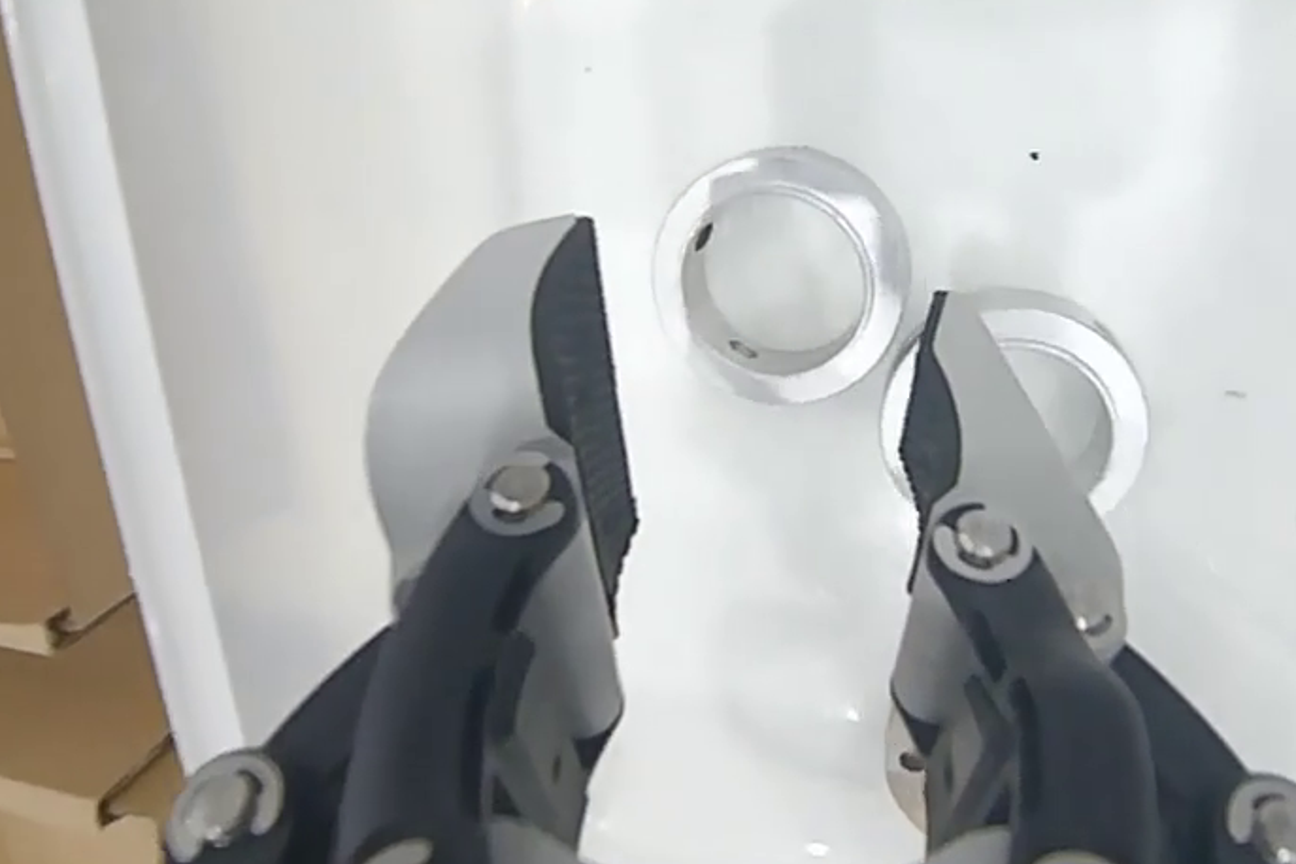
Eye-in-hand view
the round metal flange near (819, 180) distance from lens: 17.3 cm
